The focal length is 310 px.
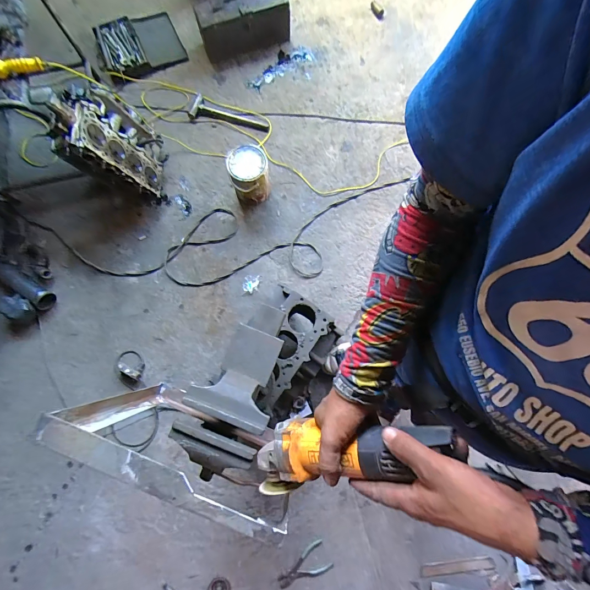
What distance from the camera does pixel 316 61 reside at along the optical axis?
162.0 centimetres

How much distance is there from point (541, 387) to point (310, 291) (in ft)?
3.675

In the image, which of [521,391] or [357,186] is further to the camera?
[357,186]

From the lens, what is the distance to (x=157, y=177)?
1.443 metres

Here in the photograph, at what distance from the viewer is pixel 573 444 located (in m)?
0.244

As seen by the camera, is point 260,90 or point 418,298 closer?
point 418,298

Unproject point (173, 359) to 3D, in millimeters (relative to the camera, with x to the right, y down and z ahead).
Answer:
(-512, 273, 1299)

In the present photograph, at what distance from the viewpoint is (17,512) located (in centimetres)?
115.9

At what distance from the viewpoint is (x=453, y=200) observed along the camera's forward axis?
26.4 cm

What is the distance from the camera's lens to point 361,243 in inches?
55.72

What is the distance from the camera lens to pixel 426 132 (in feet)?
0.780

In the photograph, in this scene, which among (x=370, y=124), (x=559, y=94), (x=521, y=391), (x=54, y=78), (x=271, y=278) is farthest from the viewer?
(x=54, y=78)

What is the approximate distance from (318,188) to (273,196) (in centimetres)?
21.9

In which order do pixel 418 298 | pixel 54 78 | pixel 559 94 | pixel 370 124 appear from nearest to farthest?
pixel 559 94 → pixel 418 298 → pixel 370 124 → pixel 54 78

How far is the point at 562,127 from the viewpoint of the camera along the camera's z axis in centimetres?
15.2

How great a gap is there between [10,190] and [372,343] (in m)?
1.965

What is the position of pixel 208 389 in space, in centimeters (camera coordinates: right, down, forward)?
(-20.3, 22.1, 72.0)

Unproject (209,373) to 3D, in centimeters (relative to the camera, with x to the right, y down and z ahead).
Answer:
(-35.8, 33.0, 128.7)

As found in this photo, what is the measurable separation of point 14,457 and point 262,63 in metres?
2.177

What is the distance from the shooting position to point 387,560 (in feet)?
3.719

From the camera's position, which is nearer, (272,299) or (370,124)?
(272,299)

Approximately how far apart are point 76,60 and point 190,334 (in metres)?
1.826

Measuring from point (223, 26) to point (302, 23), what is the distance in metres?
0.407
